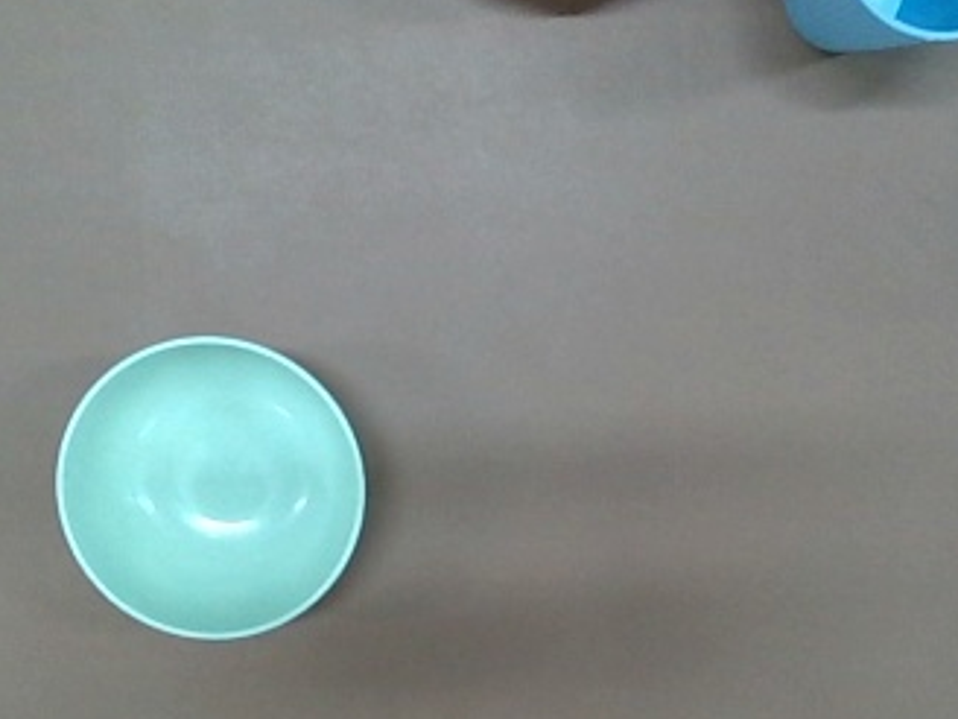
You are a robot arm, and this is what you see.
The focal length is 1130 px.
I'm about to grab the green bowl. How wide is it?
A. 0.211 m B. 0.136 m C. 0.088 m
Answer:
B.
